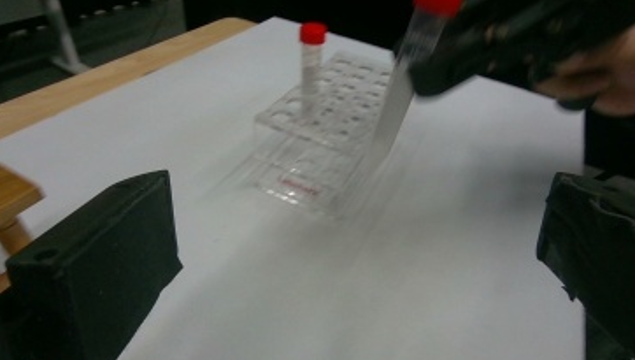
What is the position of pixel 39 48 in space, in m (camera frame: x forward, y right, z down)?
(1.766, -1.300, -0.616)

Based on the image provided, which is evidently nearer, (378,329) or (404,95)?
(404,95)

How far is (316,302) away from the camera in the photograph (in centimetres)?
25.9

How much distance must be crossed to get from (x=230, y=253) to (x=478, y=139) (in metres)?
0.30

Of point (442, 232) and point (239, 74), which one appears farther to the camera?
point (239, 74)

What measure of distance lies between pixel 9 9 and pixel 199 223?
1673 millimetres

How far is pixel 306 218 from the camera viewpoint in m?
0.32

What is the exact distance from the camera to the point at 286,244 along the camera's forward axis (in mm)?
294

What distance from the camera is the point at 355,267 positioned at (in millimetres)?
283

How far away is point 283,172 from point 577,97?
0.714 feet

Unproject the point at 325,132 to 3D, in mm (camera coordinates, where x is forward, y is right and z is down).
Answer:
(287, 6, -36)

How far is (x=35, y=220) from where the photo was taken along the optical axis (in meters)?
0.29

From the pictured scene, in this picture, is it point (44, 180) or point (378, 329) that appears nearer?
point (378, 329)

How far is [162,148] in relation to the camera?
36.8cm

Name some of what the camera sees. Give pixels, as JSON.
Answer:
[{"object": "transparent plastic rack", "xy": [323, 132]}]

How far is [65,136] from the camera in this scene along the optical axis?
0.37 metres

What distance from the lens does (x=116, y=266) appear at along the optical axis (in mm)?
71

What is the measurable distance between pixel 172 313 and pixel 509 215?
286 mm
